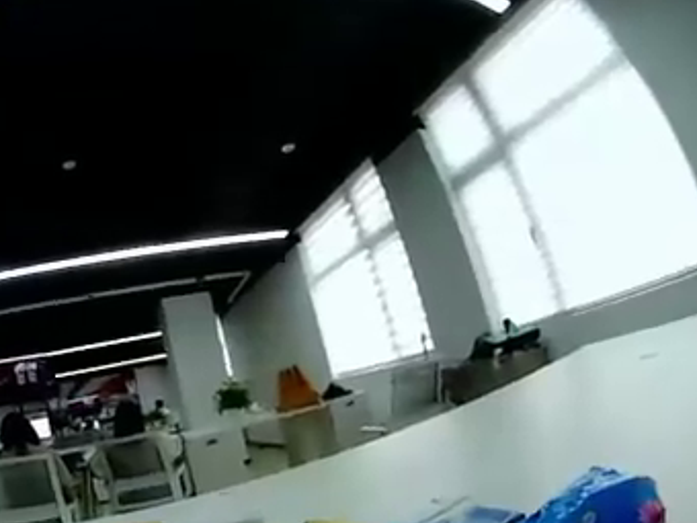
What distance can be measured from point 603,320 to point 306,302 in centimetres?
350.1

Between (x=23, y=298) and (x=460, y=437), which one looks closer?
(x=460, y=437)

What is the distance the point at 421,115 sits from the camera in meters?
3.334

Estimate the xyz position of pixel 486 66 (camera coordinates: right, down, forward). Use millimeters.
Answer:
(1025, -1361, 2728)

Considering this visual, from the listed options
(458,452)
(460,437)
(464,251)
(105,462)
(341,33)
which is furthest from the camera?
(464,251)

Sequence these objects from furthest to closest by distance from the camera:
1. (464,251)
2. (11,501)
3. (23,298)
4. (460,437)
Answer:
(23,298) > (464,251) > (11,501) > (460,437)

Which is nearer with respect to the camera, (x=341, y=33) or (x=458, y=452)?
(x=458, y=452)

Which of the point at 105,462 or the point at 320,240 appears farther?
the point at 320,240

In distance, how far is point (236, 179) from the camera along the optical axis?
11.692 ft

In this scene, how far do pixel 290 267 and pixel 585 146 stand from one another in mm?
3694

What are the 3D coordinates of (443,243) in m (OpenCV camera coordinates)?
(0.712, -0.147, 3.182)

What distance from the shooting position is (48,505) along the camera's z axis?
167.8cm

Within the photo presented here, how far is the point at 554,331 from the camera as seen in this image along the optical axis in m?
2.431

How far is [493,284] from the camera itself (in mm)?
2882

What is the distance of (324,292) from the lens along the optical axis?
15.286 feet

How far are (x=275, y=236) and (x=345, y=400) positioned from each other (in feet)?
7.009

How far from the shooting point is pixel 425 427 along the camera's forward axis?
111.9 centimetres

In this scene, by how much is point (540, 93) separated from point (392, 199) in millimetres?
1597

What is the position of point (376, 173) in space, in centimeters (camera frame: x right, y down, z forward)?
(26.4, -78.2, 382.7)

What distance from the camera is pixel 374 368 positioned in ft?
12.819

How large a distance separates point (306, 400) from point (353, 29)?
2.626 m

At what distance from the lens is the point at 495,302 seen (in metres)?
2.884

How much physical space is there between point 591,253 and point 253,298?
400.3 cm
